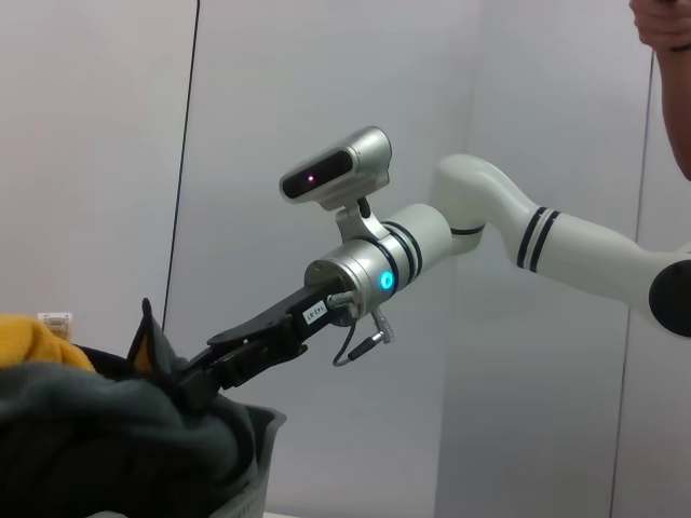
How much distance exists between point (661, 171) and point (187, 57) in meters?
0.985

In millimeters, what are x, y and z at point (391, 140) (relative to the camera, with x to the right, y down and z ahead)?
(73, -167, 901)

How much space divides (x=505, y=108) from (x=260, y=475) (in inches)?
43.76

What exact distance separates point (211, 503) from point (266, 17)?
704mm

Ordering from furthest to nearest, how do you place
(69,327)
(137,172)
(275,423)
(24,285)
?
(137,172) > (24,285) > (275,423) > (69,327)

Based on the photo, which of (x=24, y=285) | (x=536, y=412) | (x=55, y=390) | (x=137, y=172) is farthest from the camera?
(x=536, y=412)

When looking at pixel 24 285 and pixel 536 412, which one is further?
pixel 536 412

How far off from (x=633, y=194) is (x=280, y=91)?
2.711ft

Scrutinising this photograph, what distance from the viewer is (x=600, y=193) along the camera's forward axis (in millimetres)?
1366

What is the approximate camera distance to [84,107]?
69.8cm

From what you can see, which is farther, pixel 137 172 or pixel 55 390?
pixel 137 172

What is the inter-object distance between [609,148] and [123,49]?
3.325 ft

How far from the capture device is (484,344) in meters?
1.363

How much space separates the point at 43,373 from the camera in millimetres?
350

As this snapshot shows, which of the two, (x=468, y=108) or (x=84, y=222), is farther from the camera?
(x=468, y=108)

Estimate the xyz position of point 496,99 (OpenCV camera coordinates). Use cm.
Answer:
(33.4, -34.5, 140.0)

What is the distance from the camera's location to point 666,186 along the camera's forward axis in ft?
4.462

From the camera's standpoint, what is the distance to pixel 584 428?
4.400ft

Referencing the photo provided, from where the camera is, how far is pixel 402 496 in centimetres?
87.0

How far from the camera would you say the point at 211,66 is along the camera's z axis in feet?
3.015

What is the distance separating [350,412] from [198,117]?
46.3cm

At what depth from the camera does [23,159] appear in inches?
24.22

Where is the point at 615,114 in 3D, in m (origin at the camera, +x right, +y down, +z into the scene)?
(0.574, -0.306, 1.373)
